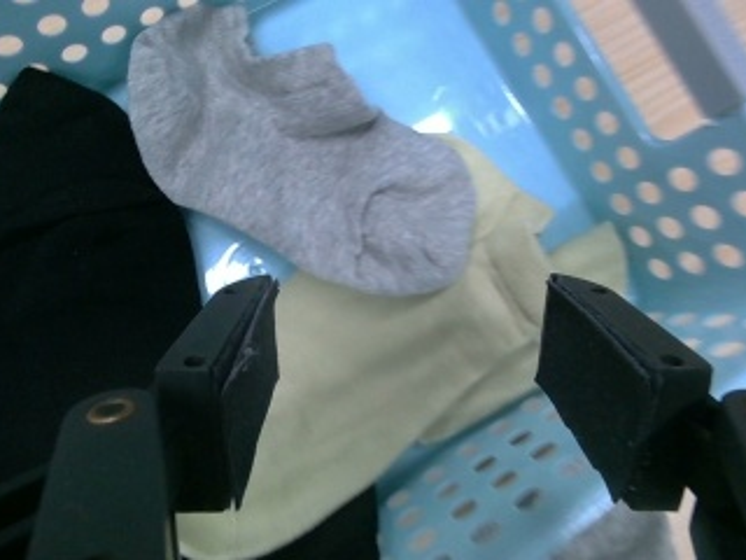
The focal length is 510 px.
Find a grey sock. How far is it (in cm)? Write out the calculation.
Pixel: (269, 148)
Edge pixels: (130, 61), (470, 237)
Size in the image = sqrt((470 - 130)^2 + (237 - 61)^2) = 383 px
Real size: about 13.5 cm
Depth = focal length * real size / size in the image = 510 * 13.5 / 383 = 18.0 cm
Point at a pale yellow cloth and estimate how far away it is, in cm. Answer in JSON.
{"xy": [399, 367], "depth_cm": 18.9}
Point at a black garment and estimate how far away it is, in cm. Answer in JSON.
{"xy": [33, 297], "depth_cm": 17.1}
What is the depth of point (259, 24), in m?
0.207
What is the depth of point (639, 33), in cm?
23.1
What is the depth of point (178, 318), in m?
0.183
